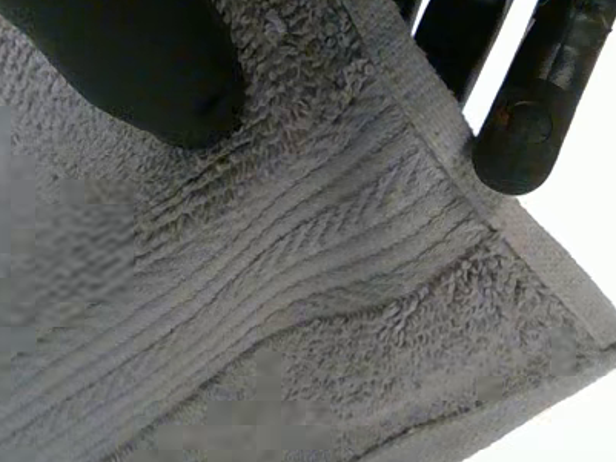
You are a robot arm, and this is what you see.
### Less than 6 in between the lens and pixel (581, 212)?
No

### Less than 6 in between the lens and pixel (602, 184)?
No

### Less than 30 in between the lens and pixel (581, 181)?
Yes

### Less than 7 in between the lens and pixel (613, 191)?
No

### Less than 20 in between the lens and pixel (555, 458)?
Yes

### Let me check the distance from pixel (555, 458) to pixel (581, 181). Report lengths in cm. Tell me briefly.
As the crow flies, pixel (555, 458) to pixel (581, 181) is 16.9 cm.

